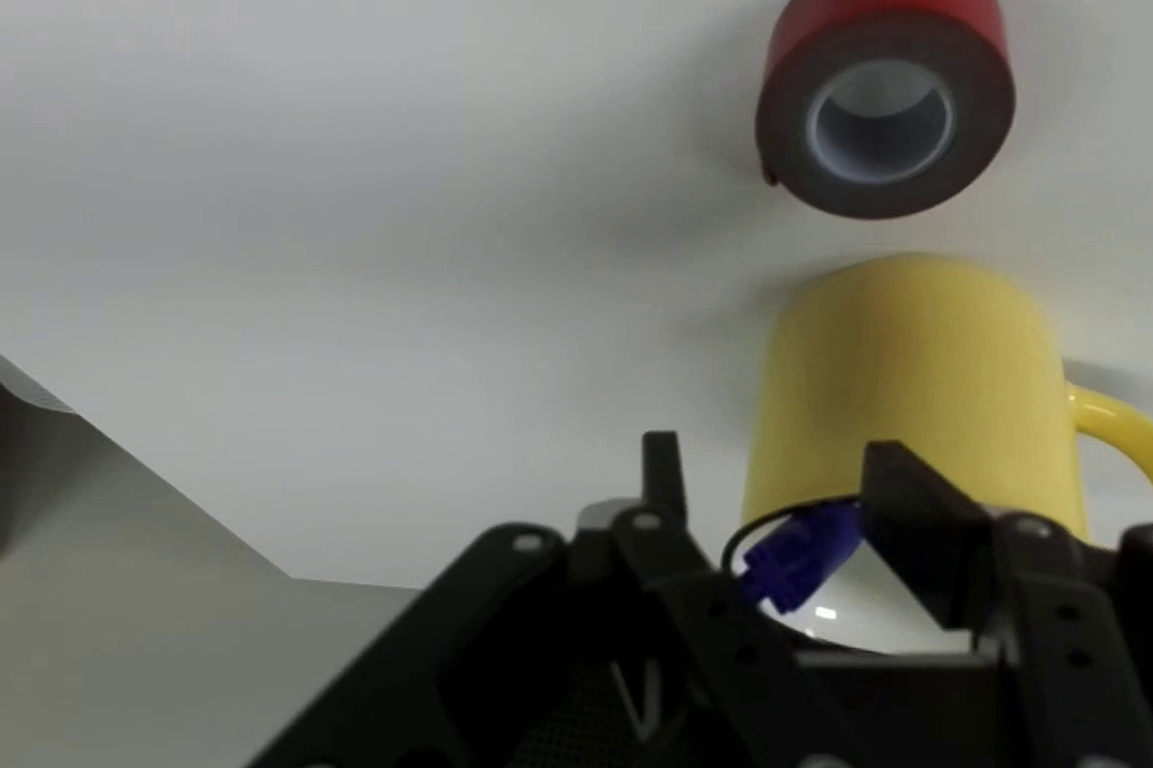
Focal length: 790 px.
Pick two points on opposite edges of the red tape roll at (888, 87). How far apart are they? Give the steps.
True span ≈ 5.2 cm
Opposite edges: (758, 109), (1013, 109)
Apparent span = 1013 − 758 = 255 px
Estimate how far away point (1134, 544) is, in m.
0.12
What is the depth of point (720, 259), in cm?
24.2
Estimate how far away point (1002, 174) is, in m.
0.20
